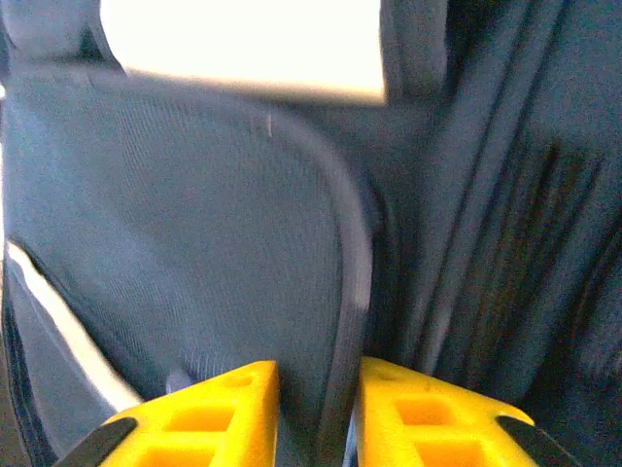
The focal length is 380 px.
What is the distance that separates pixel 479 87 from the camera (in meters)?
0.075

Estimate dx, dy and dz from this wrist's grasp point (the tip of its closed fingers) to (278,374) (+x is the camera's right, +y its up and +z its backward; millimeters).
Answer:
(-10, 1, 0)

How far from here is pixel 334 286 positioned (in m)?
0.086

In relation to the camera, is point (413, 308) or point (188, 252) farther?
point (188, 252)

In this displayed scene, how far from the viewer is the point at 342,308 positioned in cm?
8.4

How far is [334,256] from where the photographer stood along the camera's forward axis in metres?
0.085

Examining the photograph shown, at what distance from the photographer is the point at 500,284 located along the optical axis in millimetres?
77

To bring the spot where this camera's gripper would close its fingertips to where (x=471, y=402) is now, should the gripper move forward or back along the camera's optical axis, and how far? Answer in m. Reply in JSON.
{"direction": "back", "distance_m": 0.026}

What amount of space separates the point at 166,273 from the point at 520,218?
99mm

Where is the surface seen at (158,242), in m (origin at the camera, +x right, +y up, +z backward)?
(-0.048, -0.003, -0.119)

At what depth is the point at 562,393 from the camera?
0.078m

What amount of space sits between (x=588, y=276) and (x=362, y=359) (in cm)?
4.9

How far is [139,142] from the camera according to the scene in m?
0.119

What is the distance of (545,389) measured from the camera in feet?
0.261

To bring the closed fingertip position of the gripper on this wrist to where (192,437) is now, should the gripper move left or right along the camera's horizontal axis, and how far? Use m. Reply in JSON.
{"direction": "left", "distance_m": 0.020}

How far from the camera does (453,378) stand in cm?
8.3

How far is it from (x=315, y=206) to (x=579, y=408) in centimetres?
6.9

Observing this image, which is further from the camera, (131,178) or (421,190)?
(131,178)

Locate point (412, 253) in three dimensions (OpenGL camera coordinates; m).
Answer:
(0.022, -0.004, -0.084)

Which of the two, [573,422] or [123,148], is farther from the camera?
[123,148]

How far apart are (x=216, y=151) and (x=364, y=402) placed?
0.072 metres

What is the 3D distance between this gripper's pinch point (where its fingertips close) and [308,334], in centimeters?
1.3

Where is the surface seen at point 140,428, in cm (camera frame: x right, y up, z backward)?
(-2.8, -3.2, -6.2)

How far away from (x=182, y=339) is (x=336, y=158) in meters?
0.076

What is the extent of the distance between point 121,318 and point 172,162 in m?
0.062
